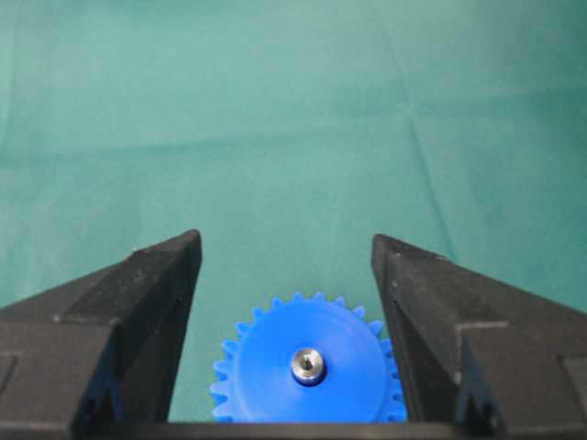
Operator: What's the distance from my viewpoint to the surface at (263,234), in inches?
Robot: I'd say 12.2 in.
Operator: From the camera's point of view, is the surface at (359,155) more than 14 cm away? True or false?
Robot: True.
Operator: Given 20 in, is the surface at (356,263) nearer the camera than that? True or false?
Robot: True.
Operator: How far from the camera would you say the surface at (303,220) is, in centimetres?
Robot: Roughly 31.3 cm.
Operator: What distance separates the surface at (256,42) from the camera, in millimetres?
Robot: Somewhere near 387 mm.
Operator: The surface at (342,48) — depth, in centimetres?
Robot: 38.2 cm or so.
